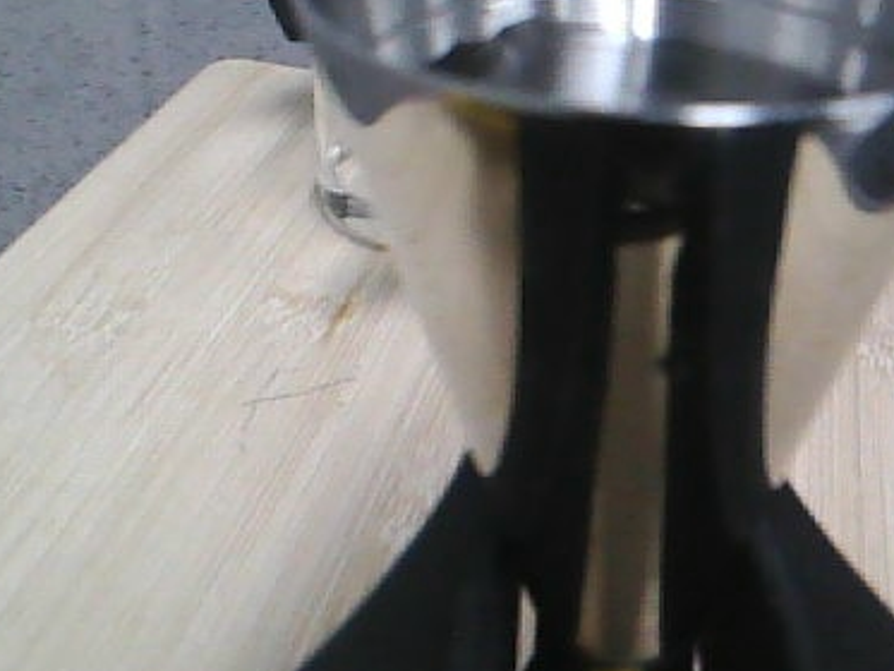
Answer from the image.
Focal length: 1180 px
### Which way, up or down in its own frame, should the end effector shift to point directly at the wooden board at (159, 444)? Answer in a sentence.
Go down.

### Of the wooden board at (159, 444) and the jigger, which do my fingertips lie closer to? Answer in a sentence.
The jigger is the closer one.

